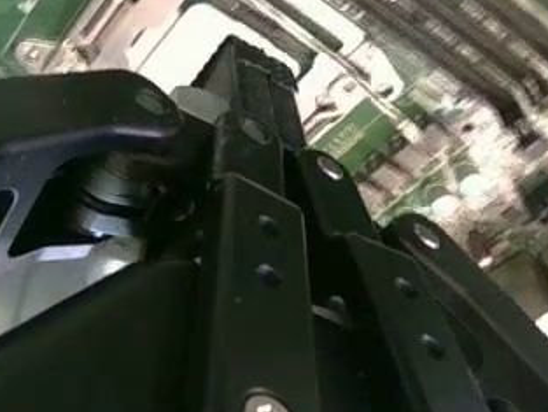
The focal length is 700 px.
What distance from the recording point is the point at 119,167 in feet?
0.356

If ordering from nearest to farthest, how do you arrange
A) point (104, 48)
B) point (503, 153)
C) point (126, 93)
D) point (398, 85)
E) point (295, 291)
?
point (295, 291) < point (126, 93) < point (104, 48) < point (398, 85) < point (503, 153)

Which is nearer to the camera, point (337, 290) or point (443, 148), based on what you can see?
point (337, 290)

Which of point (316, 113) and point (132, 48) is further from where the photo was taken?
point (316, 113)

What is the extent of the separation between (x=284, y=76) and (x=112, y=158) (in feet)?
0.207

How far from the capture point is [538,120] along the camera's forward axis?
211 mm

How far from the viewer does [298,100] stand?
21.5cm

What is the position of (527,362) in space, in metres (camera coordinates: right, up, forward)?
(0.036, -0.022, 0.107)

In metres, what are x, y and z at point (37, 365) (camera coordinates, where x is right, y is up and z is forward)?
(-0.023, -0.015, 0.068)

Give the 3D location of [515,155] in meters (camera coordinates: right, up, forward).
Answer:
(0.080, 0.018, 0.240)

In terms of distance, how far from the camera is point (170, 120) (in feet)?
0.380

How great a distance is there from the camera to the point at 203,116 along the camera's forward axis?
0.427ft

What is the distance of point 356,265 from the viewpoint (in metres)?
0.101

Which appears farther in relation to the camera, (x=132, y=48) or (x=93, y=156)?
(x=132, y=48)

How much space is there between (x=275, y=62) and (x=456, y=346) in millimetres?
87

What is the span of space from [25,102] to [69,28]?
0.113 m

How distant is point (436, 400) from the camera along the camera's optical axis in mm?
81

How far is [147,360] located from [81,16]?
143 mm

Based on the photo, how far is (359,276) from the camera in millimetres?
99

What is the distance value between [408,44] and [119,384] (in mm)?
162

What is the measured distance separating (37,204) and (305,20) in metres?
0.117

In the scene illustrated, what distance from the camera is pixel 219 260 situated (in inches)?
3.35

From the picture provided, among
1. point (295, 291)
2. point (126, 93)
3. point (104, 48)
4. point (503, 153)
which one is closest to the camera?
point (295, 291)
